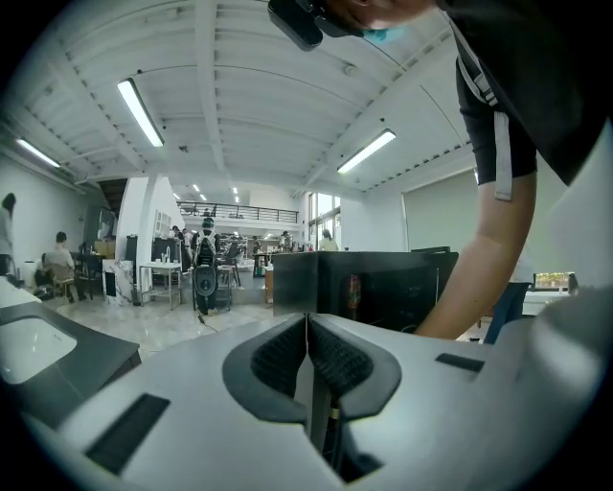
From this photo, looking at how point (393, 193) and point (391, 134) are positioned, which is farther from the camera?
point (393, 193)

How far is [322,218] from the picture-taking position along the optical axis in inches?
217.72

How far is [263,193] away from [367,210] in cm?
360.7

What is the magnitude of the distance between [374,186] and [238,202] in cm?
476.8

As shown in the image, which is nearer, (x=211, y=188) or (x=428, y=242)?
(x=428, y=242)

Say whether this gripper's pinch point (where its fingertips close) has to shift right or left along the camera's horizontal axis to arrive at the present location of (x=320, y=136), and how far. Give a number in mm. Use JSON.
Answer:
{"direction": "right", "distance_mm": 226}

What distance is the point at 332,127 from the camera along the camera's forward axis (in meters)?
1.976

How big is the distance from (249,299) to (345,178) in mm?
3903

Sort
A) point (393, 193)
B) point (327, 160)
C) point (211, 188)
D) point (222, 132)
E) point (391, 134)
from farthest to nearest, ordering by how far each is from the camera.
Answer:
point (211, 188) > point (393, 193) > point (327, 160) > point (222, 132) > point (391, 134)

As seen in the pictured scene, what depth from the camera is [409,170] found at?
295.6 centimetres

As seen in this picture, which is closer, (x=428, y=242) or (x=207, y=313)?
(x=207, y=313)

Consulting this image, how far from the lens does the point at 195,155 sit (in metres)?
2.349

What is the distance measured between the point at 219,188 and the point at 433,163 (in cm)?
627.9

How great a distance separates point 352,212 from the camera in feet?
16.058

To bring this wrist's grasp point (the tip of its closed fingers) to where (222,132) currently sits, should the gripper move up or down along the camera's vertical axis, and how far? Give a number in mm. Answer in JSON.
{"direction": "up", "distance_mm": 1981}

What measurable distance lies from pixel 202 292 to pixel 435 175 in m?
5.311

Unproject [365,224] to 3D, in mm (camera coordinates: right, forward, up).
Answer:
(1884, 4477, 636)

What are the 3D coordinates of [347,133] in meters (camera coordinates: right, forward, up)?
(0.659, 2.002, 1.826)

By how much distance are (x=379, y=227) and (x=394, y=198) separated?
3.113 feet

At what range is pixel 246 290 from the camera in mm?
3044

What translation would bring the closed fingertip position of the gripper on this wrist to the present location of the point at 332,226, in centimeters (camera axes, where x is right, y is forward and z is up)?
(98.4, 540.4, 73.9)

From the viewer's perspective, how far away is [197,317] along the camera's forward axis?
6.717 ft

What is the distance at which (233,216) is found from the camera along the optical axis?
5068 mm

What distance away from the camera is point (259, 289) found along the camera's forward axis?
3.167 meters

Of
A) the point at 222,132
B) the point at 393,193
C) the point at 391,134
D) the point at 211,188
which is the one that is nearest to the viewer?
the point at 391,134

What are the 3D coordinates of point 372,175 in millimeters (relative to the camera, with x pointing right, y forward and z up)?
(1715, 3434, 1813)

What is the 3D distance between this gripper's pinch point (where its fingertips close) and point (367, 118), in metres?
2.619
